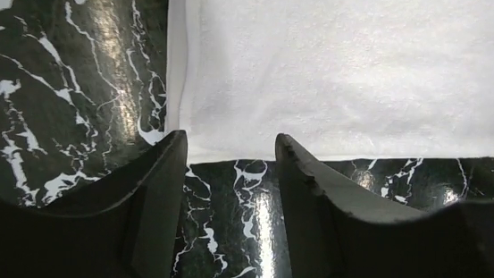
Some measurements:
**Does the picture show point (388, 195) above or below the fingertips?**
below

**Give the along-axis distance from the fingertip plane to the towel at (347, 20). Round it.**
~0.11 m

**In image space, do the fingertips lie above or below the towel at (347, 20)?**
below

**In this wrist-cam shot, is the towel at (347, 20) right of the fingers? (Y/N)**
Y

